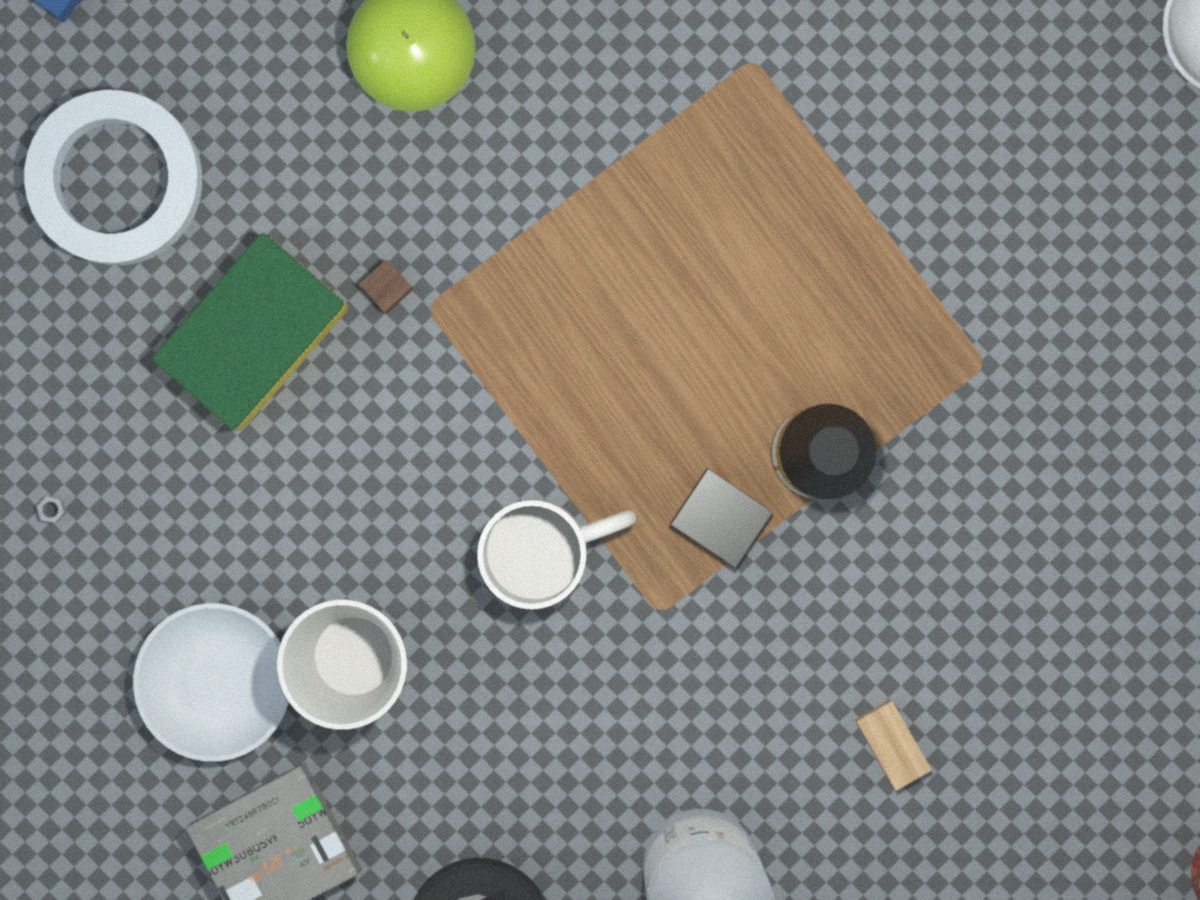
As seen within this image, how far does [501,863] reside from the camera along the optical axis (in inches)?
70.38

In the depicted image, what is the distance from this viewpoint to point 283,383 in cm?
180.3

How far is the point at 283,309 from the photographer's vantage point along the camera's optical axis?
1767 millimetres

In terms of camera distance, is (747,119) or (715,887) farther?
(747,119)

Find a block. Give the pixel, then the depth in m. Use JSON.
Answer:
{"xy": [721, 517], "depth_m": 1.774}

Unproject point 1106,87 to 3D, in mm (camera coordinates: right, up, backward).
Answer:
(337, 241, -1807)

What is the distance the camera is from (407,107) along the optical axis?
1.76 m

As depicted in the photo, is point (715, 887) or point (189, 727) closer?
point (715, 887)

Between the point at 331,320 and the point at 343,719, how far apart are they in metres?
0.26

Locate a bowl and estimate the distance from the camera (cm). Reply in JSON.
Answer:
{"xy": [210, 682], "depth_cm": 180.0}

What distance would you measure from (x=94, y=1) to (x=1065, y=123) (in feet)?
2.14

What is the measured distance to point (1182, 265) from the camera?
180.6 cm

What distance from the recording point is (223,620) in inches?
70.54

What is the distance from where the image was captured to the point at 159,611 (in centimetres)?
180.4

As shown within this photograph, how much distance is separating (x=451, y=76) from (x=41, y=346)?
1.082 ft

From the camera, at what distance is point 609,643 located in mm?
1804

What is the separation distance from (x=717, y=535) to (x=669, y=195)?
0.752 ft

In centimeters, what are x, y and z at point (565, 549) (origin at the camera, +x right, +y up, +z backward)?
(-2.3, -6.6, -180.0)
